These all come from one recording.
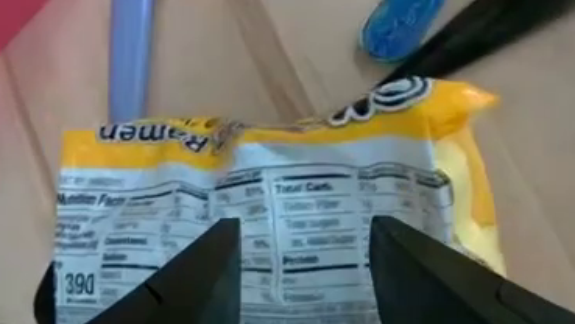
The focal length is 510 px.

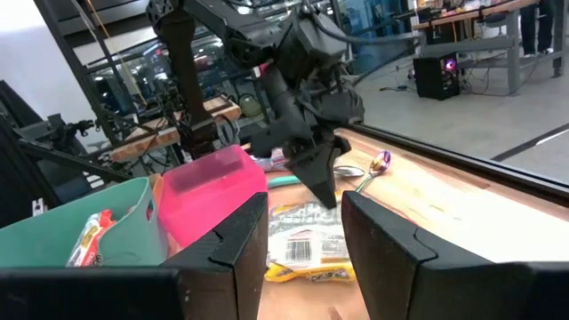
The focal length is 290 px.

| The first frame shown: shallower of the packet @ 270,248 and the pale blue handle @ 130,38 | the packet |
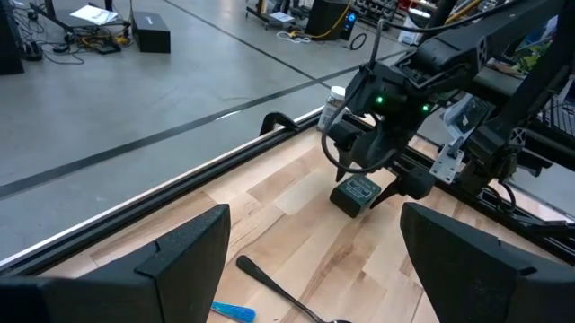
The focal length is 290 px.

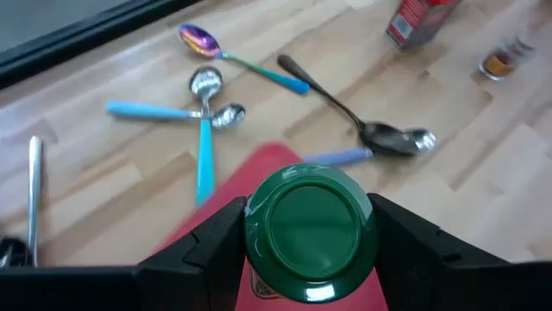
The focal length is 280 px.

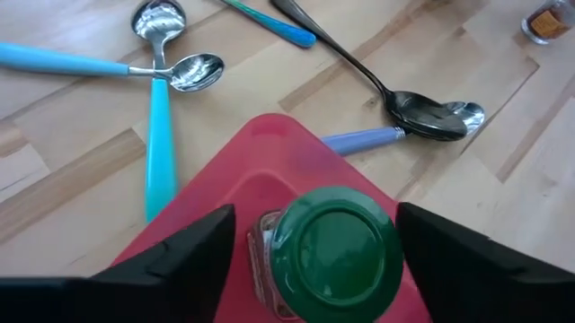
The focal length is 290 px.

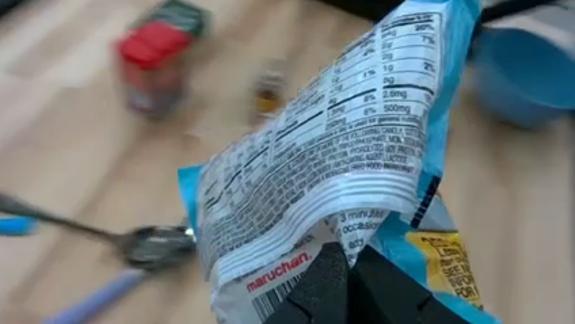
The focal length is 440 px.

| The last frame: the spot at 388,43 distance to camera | 12.2 centimeters |
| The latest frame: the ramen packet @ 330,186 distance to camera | 11.2 centimeters |
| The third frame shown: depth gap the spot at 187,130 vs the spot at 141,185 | 46.8 centimeters |
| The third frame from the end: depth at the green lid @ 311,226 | 8.8 centimeters |
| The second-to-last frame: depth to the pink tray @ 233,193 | 19.5 centimeters |
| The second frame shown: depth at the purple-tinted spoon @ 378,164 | 50.5 centimeters |
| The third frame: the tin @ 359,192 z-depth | 50.9 centimeters |
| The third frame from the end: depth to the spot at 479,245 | 29.0 centimeters |
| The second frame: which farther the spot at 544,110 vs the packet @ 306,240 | the spot at 544,110 |
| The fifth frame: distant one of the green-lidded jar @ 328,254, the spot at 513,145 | the spot at 513,145 |
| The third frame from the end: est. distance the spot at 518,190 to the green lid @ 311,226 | 35.4 centimeters |
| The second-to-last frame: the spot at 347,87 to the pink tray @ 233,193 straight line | 13.1 centimeters |
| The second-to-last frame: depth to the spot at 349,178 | 21.7 centimeters |
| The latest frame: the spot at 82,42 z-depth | 54.2 centimeters |
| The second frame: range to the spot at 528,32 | 289.4 centimeters |
